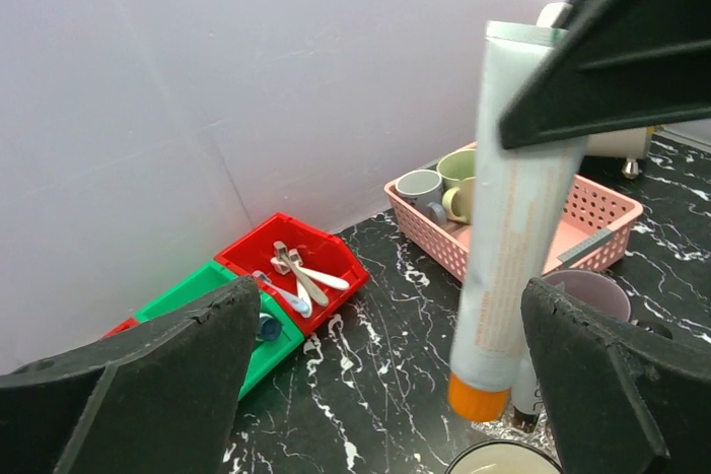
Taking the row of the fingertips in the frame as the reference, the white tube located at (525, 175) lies above it.
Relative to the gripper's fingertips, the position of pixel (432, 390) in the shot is lower.
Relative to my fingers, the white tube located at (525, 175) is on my right.
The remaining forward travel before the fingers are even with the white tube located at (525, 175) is 0.042 metres.
